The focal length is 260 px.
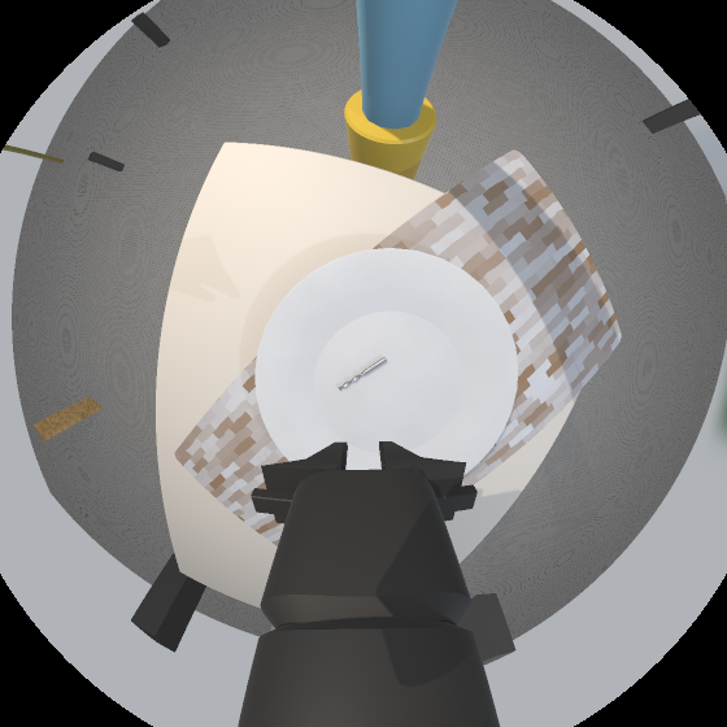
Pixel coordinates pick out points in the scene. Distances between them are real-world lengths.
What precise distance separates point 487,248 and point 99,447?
2.636 meters

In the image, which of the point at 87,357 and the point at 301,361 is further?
the point at 87,357

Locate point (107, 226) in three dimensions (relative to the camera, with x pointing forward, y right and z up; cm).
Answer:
(88.6, -158.4, 84.6)

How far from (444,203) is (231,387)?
0.283 metres

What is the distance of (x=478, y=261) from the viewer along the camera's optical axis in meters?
0.218

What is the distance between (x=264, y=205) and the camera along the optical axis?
0.209m

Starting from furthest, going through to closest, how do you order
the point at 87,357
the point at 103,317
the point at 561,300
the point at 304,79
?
the point at 87,357, the point at 103,317, the point at 304,79, the point at 561,300

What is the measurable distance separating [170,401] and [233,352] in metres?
0.122

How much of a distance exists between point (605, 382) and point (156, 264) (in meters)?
2.534

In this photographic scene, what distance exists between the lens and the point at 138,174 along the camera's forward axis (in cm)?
81.9

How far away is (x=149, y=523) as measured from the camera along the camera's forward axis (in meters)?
1.441

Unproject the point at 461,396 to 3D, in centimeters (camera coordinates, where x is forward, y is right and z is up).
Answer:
(24.5, 9.7, -3.3)

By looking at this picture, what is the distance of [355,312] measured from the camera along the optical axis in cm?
22.7

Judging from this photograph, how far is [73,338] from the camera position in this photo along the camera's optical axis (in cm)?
105.7

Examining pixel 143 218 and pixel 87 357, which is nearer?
pixel 143 218

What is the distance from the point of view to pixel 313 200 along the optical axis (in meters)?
0.208

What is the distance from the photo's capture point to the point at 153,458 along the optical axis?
1.238 m
